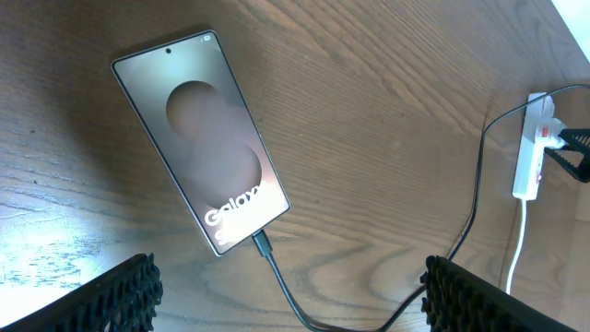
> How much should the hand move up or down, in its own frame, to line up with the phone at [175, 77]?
35 mm up
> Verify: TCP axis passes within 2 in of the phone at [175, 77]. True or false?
false
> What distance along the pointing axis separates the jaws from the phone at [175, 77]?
151 mm
